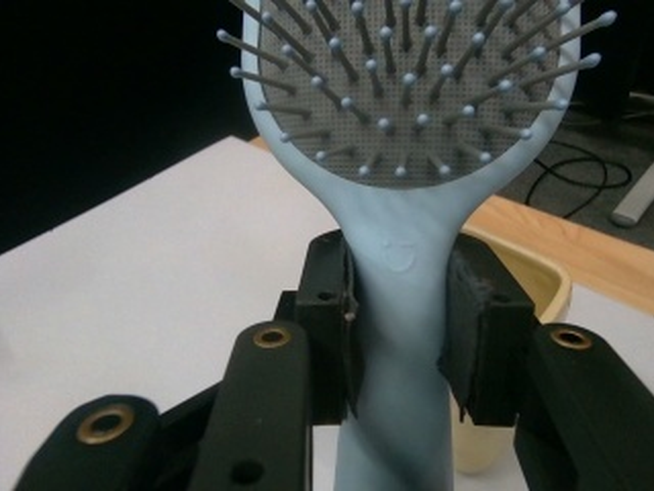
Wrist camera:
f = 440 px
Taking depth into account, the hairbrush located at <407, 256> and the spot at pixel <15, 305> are 447 mm apart.
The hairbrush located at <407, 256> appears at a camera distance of 89 mm.
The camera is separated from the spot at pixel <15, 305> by 416 mm.
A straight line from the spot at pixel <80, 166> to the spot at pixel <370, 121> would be 896 mm long.
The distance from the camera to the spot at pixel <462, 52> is 80 mm.
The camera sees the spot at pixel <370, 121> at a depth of 84 mm.
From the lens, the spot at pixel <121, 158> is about 900 mm away.
